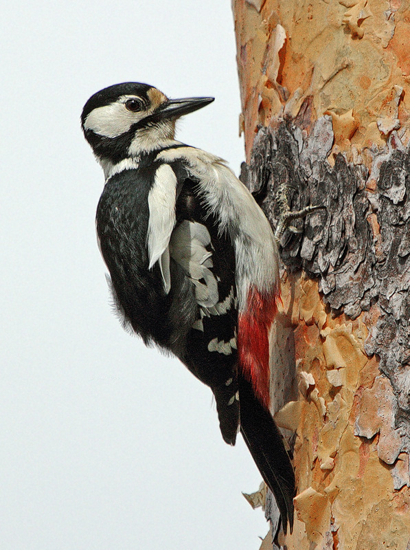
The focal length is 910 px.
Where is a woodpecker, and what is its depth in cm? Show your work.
Pixel: (191, 261)
Endpoints: (119, 86), (290, 529)
Size in the image = sqrt((290 - 119)^2 + (529 - 86)^2) = 475 px
Physical size: about 21.0 cm
Distance = focal length * physical size / size in the image = 910 * 21.0 / 475 = 40.2 cm
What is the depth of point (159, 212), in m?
0.389
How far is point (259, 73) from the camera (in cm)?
41.6
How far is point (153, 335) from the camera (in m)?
0.410
